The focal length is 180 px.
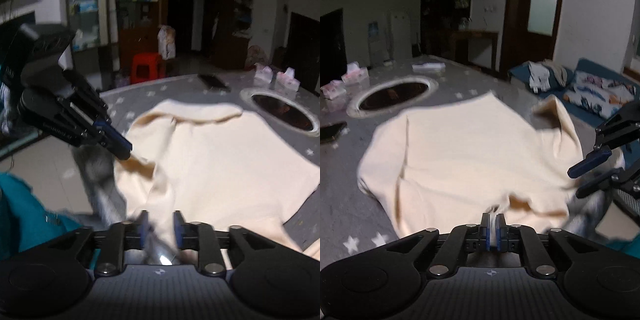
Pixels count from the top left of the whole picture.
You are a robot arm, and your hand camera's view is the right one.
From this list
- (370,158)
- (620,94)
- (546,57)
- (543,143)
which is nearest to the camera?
(370,158)

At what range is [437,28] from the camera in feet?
11.522

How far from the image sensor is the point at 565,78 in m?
1.363

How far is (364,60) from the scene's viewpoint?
11.238 ft

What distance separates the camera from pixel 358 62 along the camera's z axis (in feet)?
10.950

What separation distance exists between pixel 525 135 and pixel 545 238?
0.249 metres

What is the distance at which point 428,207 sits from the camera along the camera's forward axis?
185 millimetres

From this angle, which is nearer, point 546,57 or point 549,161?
point 549,161

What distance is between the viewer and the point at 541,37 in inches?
76.50

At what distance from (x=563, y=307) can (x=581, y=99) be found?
1.499 metres

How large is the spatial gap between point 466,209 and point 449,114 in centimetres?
23.2

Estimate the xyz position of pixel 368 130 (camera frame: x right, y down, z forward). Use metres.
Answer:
(-0.252, -0.071, 0.351)

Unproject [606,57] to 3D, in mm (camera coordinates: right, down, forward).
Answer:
(1183, -1029, 1242)

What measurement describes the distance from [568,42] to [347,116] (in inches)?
80.14

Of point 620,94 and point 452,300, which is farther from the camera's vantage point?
point 620,94

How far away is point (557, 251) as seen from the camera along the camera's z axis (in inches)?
2.89

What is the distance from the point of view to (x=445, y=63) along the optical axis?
0.777 meters
